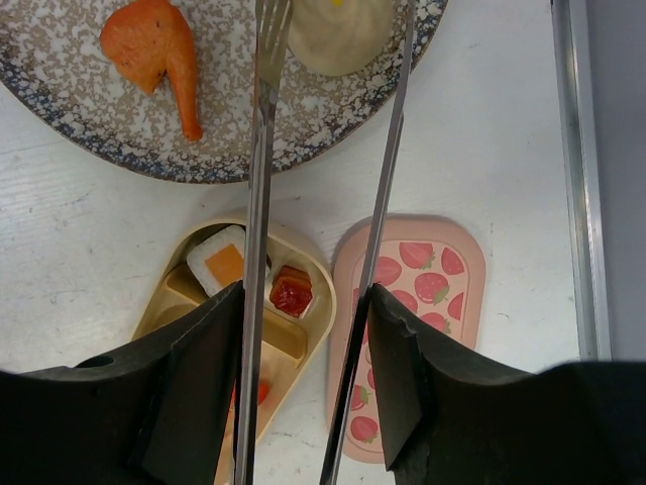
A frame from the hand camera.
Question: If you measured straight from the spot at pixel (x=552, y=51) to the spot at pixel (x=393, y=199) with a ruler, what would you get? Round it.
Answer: 13 cm

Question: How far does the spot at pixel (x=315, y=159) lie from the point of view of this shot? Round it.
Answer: 25 cm

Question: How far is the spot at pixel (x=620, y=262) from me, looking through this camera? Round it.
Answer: 28 cm

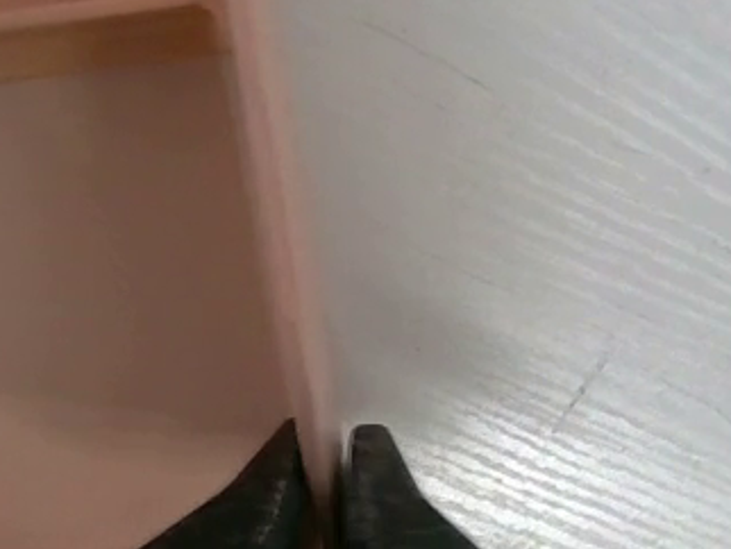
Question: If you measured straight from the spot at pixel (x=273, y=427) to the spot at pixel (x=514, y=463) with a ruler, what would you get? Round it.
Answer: 5 cm

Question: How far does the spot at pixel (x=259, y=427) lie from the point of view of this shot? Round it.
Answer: 17 cm

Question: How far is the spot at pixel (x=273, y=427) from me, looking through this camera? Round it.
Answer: 17 cm

